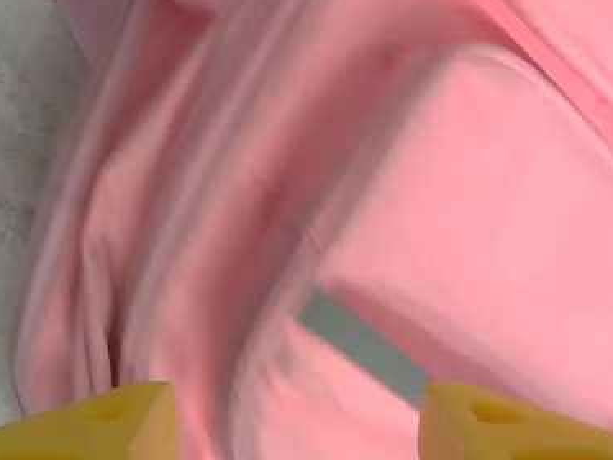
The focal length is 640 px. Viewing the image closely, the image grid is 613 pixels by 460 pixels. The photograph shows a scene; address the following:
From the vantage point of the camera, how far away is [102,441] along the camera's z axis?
7.4 centimetres

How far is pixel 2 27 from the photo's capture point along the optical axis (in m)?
0.21

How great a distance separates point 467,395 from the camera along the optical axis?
88 millimetres

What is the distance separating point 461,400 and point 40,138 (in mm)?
187

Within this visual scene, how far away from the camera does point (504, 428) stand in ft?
0.26

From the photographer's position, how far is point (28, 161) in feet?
0.73

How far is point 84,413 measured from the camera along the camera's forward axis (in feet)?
0.26

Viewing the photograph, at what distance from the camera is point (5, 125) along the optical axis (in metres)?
0.22

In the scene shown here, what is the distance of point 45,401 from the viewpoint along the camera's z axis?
0.18 meters

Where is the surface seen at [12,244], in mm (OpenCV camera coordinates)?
(-105, 5, 226)

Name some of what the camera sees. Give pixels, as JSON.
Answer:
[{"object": "pink fabric", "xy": [477, 208]}]

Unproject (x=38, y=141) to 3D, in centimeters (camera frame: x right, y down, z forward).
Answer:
(-9.6, -3.2, 22.3)
